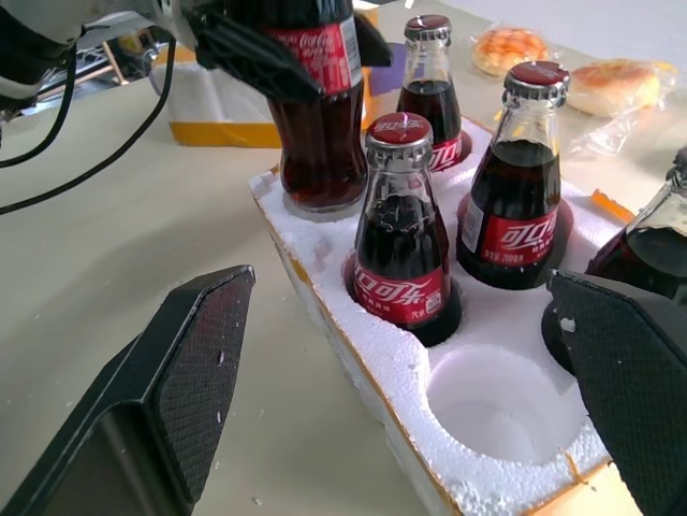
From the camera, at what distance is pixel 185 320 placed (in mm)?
67

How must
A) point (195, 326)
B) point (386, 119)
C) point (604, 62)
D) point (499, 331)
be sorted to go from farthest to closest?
point (604, 62)
point (499, 331)
point (386, 119)
point (195, 326)

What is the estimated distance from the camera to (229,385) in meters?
0.08

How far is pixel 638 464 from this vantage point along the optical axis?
7.1cm

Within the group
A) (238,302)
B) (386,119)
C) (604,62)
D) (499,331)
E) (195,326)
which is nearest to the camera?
(195,326)

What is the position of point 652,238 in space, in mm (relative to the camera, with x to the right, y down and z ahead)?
(124, -7, 167)

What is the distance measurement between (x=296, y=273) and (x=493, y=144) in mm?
132

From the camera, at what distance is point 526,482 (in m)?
0.15

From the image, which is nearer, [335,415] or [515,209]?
[515,209]

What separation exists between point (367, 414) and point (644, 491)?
21.5 centimetres

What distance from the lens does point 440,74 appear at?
27.5 cm

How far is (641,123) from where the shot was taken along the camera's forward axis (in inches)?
17.95

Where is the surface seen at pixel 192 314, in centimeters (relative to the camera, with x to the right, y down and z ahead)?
(-2.4, 0.9, 6.9)

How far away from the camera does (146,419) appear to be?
0.06m

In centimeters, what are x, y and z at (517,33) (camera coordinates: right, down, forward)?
(24.3, -30.4, 57.4)

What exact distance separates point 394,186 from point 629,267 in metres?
0.10

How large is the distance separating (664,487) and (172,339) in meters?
0.08

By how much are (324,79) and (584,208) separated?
162mm

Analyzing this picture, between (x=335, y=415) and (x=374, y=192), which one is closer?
(x=374, y=192)

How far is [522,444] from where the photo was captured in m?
0.23

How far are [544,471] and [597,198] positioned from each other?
16.1 cm

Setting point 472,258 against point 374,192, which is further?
point 472,258

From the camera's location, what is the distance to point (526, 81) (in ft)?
0.63
